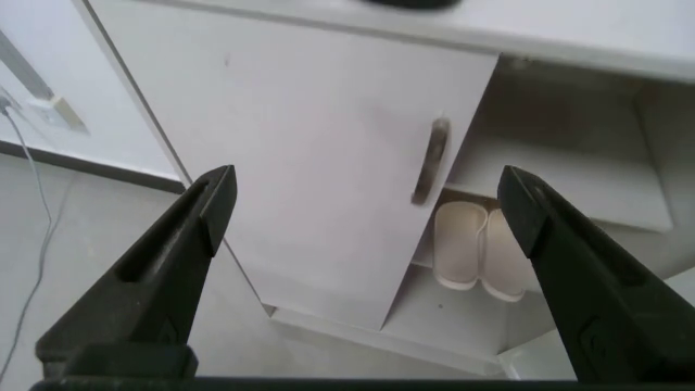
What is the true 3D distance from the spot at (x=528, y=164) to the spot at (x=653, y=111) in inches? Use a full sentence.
The actual distance between the spot at (x=528, y=164) and the spot at (x=653, y=111) is close to 6.7 in.
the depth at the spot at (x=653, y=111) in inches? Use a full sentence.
The distance between the camera and the spot at (x=653, y=111) comes out to 17.1 in.
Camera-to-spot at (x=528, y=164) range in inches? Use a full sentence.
The distance between the lens and the spot at (x=528, y=164) is 17.1 in.
